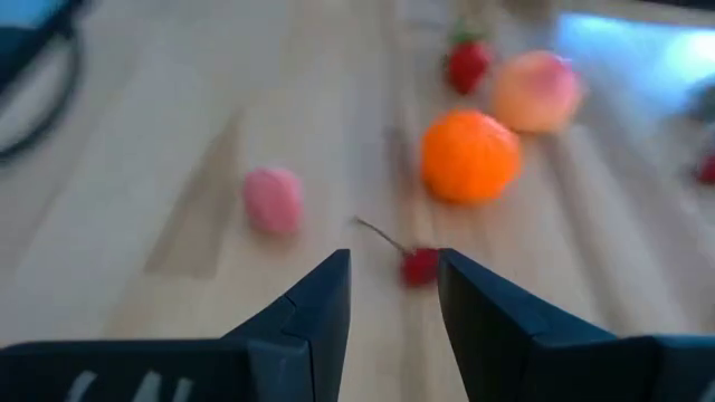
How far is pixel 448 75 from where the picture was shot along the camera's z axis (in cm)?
27.0

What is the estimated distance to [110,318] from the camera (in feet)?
0.484

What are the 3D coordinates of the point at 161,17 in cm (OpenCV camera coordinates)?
(-14.8, -13.7, 26.7)

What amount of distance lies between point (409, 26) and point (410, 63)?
0.175 ft

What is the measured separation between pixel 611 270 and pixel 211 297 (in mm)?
204

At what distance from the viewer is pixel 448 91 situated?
0.263m

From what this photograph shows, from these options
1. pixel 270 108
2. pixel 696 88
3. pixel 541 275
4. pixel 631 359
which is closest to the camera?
pixel 631 359

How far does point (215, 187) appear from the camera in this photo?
18.8cm

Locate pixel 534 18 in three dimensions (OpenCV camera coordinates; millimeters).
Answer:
(171, -183, 359)

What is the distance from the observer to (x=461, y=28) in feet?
1.051

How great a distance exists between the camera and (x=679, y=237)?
0.727ft

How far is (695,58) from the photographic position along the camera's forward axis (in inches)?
14.58

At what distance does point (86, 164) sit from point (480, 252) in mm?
208

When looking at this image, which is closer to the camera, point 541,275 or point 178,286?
point 178,286

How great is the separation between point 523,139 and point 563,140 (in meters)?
0.032

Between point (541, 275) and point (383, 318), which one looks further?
point (541, 275)

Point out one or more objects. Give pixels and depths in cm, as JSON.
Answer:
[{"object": "strawberry", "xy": [467, 65], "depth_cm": 25.4}, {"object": "stemmed cherry", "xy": [421, 266], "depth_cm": 17.4}]

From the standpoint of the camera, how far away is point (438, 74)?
10.75 inches
